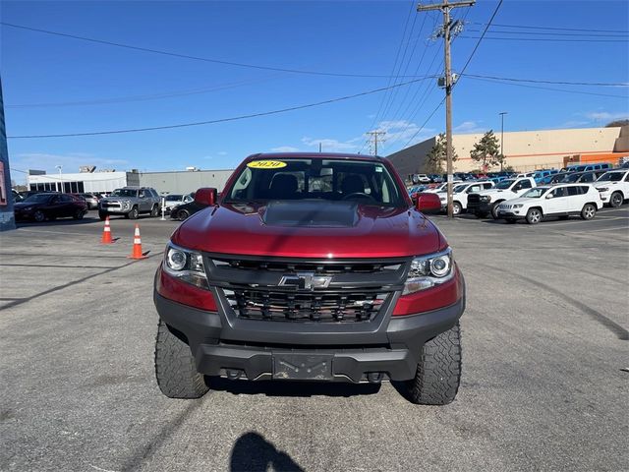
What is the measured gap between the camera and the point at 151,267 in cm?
993

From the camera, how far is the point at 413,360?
9.63 ft

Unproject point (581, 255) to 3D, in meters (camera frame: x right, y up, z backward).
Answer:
(6.44, -0.46, -11.75)

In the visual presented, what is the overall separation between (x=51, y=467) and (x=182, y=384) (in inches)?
35.0

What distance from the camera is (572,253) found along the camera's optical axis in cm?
1212

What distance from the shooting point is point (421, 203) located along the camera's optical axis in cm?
449

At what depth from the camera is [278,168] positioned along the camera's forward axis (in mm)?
4688

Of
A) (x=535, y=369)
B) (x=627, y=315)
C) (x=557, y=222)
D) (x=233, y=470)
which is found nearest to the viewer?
(x=233, y=470)

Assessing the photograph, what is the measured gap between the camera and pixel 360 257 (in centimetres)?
286

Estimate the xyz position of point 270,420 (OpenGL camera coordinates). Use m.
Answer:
(-0.30, -1.26, -3.32)

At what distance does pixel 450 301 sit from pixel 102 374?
9.83 ft

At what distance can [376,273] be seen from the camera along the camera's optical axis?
2.91 metres

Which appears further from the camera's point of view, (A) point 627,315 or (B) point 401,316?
(A) point 627,315

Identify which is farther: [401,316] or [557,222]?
[557,222]

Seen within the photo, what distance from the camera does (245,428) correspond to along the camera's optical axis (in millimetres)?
3215

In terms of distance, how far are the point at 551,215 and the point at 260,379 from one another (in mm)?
22149

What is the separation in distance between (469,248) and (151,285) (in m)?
8.68

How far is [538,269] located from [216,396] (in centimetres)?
792

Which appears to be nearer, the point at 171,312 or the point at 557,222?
the point at 171,312

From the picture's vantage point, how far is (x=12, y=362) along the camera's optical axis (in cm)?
450

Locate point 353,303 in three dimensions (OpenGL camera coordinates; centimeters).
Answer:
(23, -40, -289)

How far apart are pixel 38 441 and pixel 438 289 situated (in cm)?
267

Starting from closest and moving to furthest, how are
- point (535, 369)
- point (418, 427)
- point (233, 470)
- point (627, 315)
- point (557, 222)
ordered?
point (233, 470), point (418, 427), point (535, 369), point (627, 315), point (557, 222)
